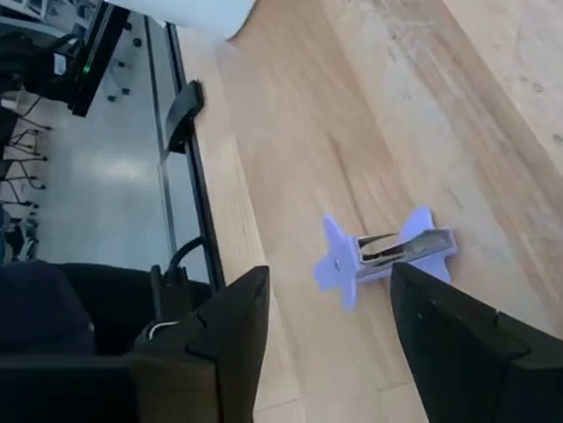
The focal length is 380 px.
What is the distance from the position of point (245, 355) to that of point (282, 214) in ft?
0.444

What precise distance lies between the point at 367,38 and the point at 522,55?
0.235ft

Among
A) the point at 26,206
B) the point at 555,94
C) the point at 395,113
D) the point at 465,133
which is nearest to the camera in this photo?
the point at 555,94

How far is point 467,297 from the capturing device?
0.261ft

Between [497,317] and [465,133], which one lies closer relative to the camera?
[497,317]

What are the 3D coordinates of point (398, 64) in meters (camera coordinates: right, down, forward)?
(0.050, -0.062, 0.160)

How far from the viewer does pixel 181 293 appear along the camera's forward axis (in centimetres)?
23.9

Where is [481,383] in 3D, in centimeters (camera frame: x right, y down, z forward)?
(3.4, 2.9, 6.3)

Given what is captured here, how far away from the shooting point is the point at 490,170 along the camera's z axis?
0.126 m

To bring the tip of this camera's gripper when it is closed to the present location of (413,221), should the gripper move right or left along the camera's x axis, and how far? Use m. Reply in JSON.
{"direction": "right", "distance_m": 0.037}

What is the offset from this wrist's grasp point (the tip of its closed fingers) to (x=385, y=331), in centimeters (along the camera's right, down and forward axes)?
(2.8, 2.9, 4.2)

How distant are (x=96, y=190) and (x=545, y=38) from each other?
3.779 metres

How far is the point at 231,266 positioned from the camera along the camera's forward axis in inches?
9.43

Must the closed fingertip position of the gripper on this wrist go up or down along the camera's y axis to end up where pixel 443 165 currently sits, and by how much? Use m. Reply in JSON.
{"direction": "up", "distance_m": 0.037}

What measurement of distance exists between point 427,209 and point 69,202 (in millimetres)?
4562

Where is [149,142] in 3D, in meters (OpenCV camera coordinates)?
(-0.908, -0.473, 2.650)

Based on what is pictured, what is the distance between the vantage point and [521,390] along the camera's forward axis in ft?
0.174

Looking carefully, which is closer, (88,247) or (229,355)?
(229,355)

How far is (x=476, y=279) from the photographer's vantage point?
126mm

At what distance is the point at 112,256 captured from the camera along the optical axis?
2955mm

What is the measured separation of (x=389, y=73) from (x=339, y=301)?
0.102 m

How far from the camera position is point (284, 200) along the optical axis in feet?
0.680

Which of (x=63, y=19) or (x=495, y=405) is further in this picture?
(x=63, y=19)

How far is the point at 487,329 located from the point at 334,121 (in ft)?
0.447

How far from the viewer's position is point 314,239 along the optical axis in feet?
0.612

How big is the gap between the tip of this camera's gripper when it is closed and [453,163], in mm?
67

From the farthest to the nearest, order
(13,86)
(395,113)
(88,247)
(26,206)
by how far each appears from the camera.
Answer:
(26,206) > (88,247) > (13,86) > (395,113)
